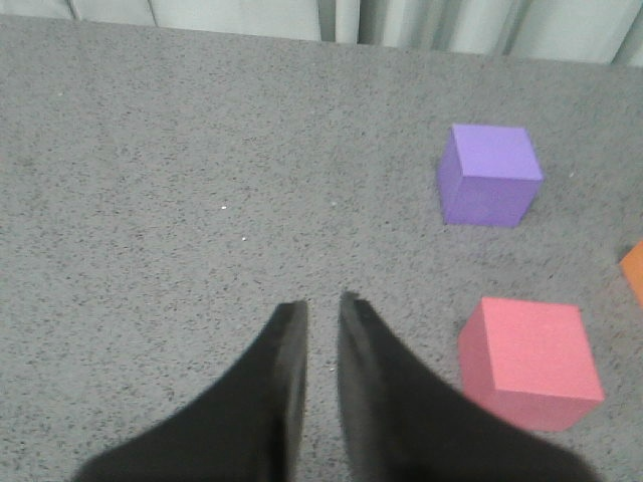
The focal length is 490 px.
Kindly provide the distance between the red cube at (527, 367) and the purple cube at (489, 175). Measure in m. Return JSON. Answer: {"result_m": 0.151}
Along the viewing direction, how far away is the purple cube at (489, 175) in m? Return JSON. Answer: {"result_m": 0.375}
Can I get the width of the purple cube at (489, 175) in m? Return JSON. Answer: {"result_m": 0.088}
